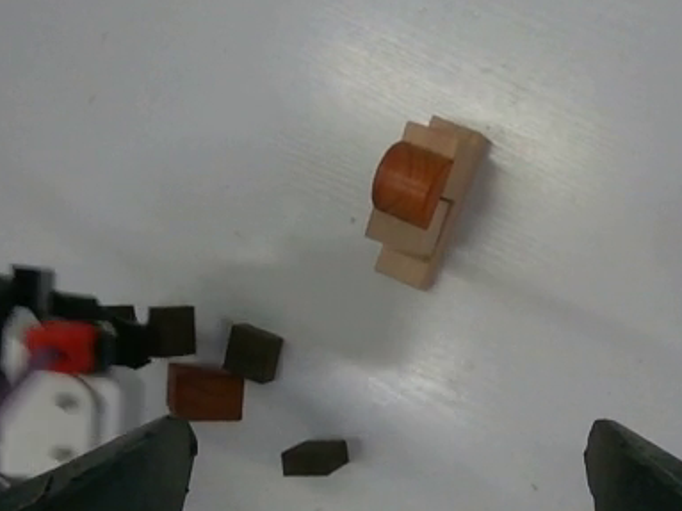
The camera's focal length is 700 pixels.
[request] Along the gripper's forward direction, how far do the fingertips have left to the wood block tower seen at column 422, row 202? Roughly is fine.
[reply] Approximately 184 mm.
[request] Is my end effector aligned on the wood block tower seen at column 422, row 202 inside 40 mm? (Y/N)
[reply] N
